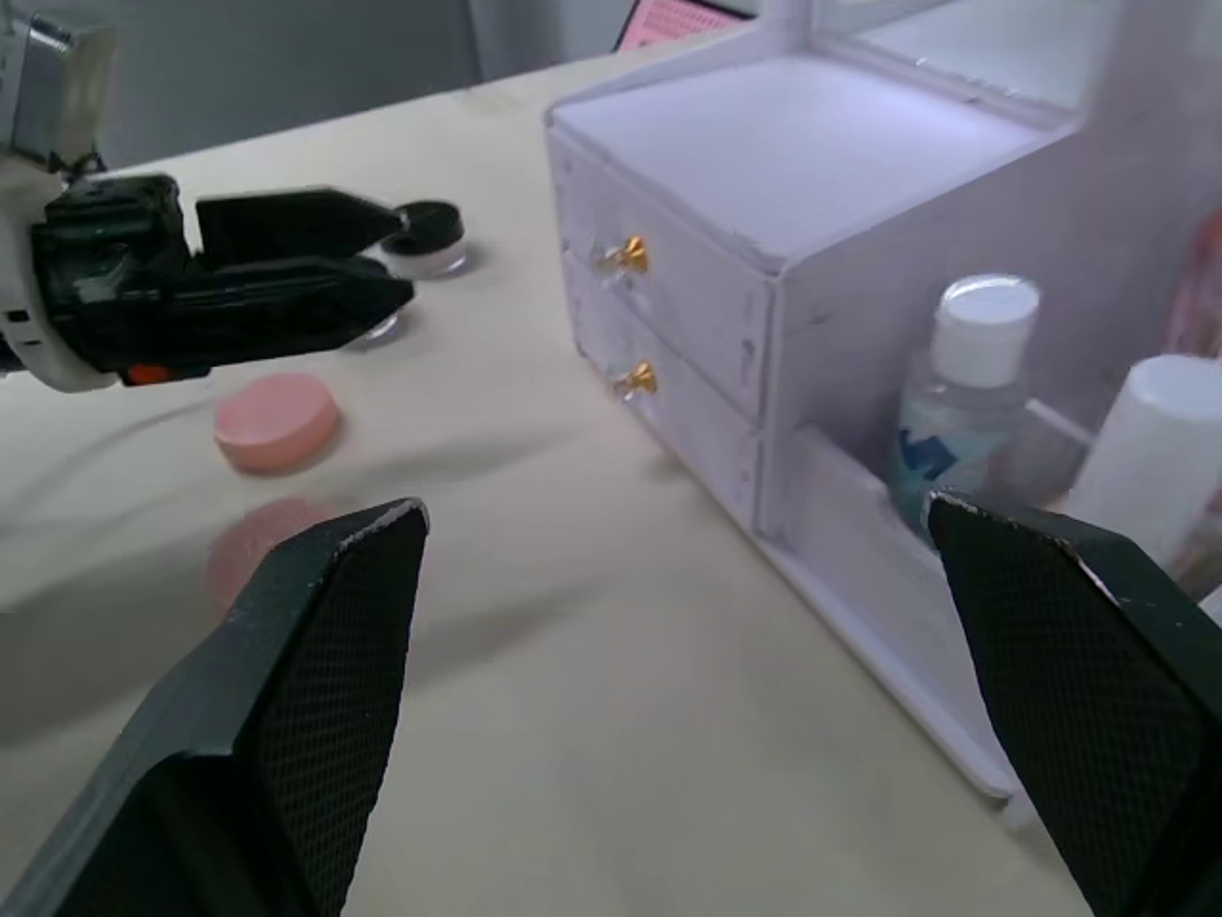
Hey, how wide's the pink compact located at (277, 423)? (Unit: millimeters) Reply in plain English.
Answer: The pink compact located at (277, 423) has a width of 51 millimeters.
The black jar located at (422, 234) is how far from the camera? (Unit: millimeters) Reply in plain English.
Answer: The range from the camera to the black jar located at (422, 234) is 432 millimeters.
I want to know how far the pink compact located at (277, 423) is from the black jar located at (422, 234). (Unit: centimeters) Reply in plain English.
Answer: Measured in 3D, the distance from the pink compact located at (277, 423) to the black jar located at (422, 234) is 16.0 centimeters.
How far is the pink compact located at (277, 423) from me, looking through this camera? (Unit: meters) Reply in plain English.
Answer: Looking through the camera, the pink compact located at (277, 423) is about 0.324 meters away.
